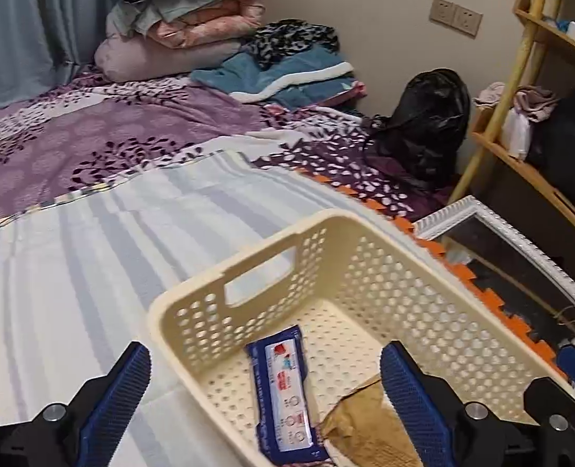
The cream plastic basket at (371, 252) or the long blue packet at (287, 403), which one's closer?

Going with the long blue packet.

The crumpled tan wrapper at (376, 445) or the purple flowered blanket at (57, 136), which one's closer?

Going with the crumpled tan wrapper.

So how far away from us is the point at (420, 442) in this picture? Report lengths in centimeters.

It's roughly 7.2 cm from the lens.

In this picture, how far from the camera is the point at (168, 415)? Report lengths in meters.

It's roughly 0.212 m from the lens.

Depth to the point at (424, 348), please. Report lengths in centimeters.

Roughly 25.5 cm from the viewpoint.

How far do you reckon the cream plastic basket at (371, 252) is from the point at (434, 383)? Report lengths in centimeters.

They're about 19.2 cm apart.

